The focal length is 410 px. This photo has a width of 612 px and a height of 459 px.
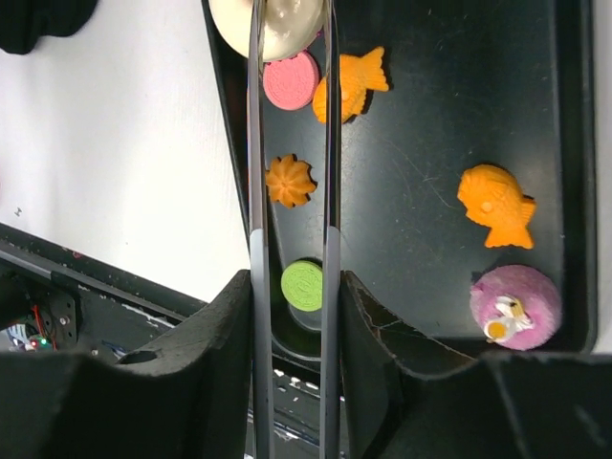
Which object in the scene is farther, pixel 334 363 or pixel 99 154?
pixel 99 154

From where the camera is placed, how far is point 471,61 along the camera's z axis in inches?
10.42

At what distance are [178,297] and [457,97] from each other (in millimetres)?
319

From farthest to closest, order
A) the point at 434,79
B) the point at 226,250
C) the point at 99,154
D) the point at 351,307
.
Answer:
the point at 99,154 > the point at 226,250 > the point at 434,79 > the point at 351,307

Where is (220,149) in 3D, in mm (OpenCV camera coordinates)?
(-74, -69, 358)

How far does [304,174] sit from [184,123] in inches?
4.93

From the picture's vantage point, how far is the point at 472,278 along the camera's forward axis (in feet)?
0.978

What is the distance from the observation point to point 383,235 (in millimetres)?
317

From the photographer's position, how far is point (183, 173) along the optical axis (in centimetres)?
38.0

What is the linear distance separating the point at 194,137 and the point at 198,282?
0.141 meters

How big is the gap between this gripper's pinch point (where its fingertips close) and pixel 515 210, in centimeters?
17.9

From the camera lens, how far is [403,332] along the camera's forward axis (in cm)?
8.9

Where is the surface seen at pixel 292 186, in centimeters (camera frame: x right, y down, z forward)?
(-1.1, -3.3, 32.6)

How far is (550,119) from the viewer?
25.5 centimetres

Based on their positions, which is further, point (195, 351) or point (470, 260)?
point (470, 260)

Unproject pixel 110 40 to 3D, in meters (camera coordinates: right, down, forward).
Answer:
(-0.180, -0.174, 0.376)

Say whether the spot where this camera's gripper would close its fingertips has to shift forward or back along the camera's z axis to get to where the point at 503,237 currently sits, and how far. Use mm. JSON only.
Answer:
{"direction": "forward", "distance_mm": 124}

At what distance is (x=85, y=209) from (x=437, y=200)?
14.39 inches

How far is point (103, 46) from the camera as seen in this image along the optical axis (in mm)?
381

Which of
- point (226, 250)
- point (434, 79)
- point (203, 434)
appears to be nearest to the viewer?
point (203, 434)

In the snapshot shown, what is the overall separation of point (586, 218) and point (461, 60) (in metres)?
0.123

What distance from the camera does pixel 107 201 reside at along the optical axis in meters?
0.428

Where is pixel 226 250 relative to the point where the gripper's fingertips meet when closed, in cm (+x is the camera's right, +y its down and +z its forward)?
(-7.1, 0.2, 23.3)

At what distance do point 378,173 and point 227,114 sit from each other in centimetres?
12.5

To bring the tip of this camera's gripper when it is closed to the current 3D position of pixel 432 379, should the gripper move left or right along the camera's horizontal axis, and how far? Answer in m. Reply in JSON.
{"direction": "right", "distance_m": 0.017}

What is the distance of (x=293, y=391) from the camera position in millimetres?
389
